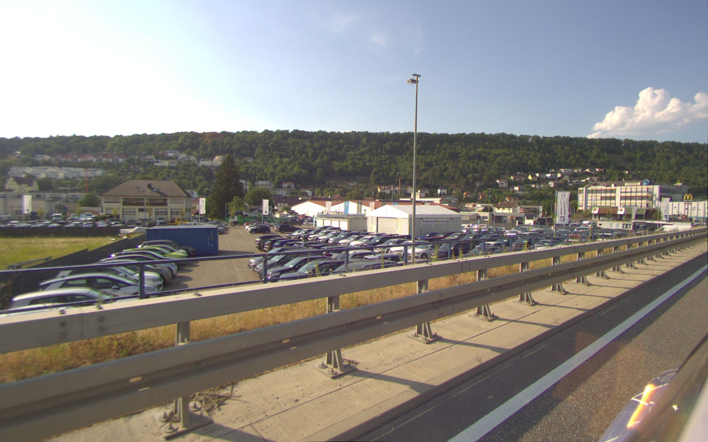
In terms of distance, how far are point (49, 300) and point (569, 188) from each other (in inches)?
1992

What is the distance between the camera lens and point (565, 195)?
4596 cm

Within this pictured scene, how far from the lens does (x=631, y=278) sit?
8069mm

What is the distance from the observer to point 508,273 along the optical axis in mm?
8348

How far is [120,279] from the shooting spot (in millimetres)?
15021

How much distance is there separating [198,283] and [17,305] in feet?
30.1

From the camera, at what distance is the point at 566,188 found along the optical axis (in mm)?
45850

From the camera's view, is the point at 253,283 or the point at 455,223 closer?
the point at 253,283

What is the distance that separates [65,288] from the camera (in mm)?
12468

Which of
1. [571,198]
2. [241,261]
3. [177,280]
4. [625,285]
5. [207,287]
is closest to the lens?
[625,285]

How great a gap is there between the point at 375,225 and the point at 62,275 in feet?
154

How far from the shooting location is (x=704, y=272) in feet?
31.7

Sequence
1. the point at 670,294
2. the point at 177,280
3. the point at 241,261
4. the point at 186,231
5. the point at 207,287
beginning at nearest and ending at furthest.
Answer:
the point at 670,294 < the point at 207,287 < the point at 177,280 < the point at 241,261 < the point at 186,231

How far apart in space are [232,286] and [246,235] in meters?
40.7

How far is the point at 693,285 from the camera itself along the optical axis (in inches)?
307

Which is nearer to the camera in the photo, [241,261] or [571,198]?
[241,261]

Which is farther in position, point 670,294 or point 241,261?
point 241,261

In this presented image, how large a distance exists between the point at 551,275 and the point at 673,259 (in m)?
9.49

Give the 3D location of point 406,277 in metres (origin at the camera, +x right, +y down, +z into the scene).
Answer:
(2.91, 2.93, 18.49)

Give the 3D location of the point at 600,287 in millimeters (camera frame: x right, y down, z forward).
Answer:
(4892, 1325, 7131)

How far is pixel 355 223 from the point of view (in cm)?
6485

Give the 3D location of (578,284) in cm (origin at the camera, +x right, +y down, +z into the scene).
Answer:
(452, 130, 724)

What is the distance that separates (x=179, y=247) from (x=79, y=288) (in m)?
19.6
